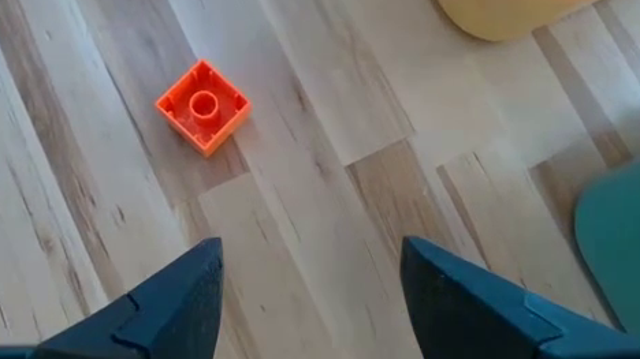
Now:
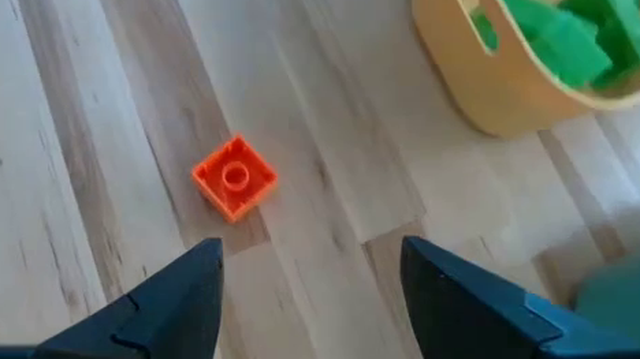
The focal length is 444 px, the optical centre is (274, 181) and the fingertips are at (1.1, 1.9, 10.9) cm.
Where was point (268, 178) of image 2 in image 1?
[239, 104]
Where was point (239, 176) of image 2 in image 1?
[208, 105]
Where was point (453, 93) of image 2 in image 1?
out of view
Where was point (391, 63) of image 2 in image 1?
out of view
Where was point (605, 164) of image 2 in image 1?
[606, 60]
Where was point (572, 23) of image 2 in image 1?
out of view
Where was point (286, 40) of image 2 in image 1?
out of view
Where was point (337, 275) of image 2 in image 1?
[321, 201]
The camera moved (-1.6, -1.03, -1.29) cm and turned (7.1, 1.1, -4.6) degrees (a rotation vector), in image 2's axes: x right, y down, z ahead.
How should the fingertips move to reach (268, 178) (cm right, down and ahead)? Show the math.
Same point in image 1: (239, 104)
Lens distortion: small
Corrected for the turn = (239, 104) rotated by (-7.1, -1.1, 4.6) degrees = (235, 157)
Disparity in x = 235 − 268 = -33 px
Pixels from centre = 235 − 274 = -39 px
Depth = (focal length × move right − pixels from centre × move ahead) / disparity = (444 × (-1.6) − (-39) × (-1.29)) / (-33) = (-710.4 − 50.31) / (-33) = -760.71 / (-33) = 23.1 cm
Right of the camera = (x − centre x) × depth / focal length = (268 − 274) × 23.1 / 444 = -0.3 cm
Down from the camera = (y − centre y) × depth / focal length = (178 − 181) × 23.1 / 444 = -0.2 cm
From the fingertips = (right, down, depth) − fingertips = (-0.3, -0.2, 23.1) − (1.1, 1.9, 10.9) = (-1.4, -2.1, 12.2) cm
Between the fingers? no
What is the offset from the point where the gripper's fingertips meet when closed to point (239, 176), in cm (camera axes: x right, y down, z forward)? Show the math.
Same point in image 1: (208, 105)
Lens distortion: small
Corrected for the turn = (208, 105) rotated by (-7.1, -1.1, 4.6) degrees = (204, 155)
Disparity in x = 204 − 239 = -35 px
Pixels from centre = 204 − 274 = -70 px
Depth = (focal length × move right − pixels from centre × move ahead) / disparity = (444 × (-1.6) − (-70) × (-1.29)) / (-35) = (-710.4 − 90.3) / (-35) = -800.7 / (-35) = 22.9 cm
Right of the camera = (x − centre x) × depth / focal length = (239 − 274) × 22.9 / 444 = -1.8 cm
Down from the camera = (y − centre y) × depth / focal length = (176 − 181) × 22.9 / 444 = -0.3 cm
From the fingertips = (right, down, depth) − fingertips = (-1.8, -0.3, 22.9) − (1.1, 1.9, 10.9) = (-2.9, -2.2, 12.0) cm
Between the fingers? no
